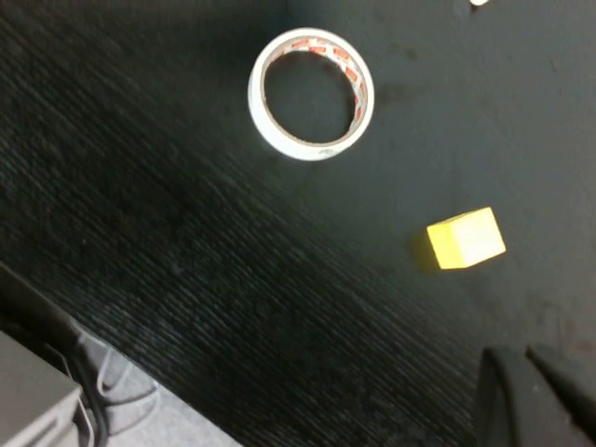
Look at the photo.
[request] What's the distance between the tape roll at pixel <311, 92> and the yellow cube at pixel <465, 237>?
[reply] Estimated: 15.9 centimeters.
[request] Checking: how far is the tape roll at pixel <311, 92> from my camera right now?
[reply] Its depth is about 43.2 centimeters.
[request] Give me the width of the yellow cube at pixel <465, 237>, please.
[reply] About 5.1 centimeters, judging by the image.
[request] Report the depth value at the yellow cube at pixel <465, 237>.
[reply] Roughly 41.7 centimeters.
